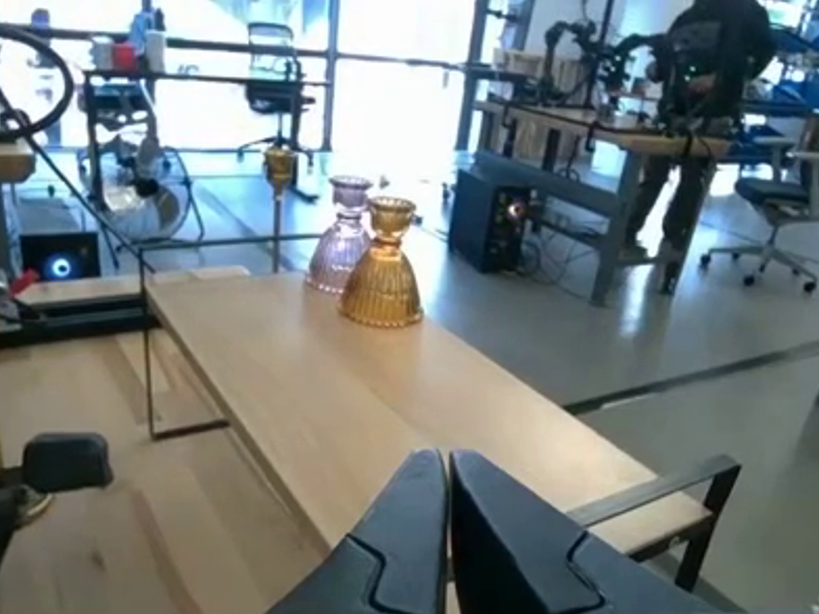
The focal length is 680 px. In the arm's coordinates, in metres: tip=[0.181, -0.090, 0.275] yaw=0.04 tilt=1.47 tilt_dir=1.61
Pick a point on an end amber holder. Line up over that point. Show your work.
End amber holder: pixel (383, 299)
Going straight down, the gripper lands: below the image
Error right in the image ≈ -0.014 m
Error up in the image ≈ 0.409 m
Image right, in the arm's axes = (cos(yaw), sin(yaw)) = (cos(0.04), sin(0.04)) = (0.999, 0.040)
Image up, in the arm's axes = (-sin(yaw), cos(yaw)) = (-0.040, 0.999)
Move = error right × image right + error up × image up = -0.014 × (0.999, 0.040) + 0.409 × (-0.040, 0.999) = (-0.030, 0.408) m
Goal = tip + move = (0.181, -0.090) + (-0.030, 0.408) = (0.151, 0.318) m
Distance to move = √((-0.030)² + 0.408²) = 0.409 m
Lined up before moving (within 0.02 m)? 0.409 ≥ 0.02, so no
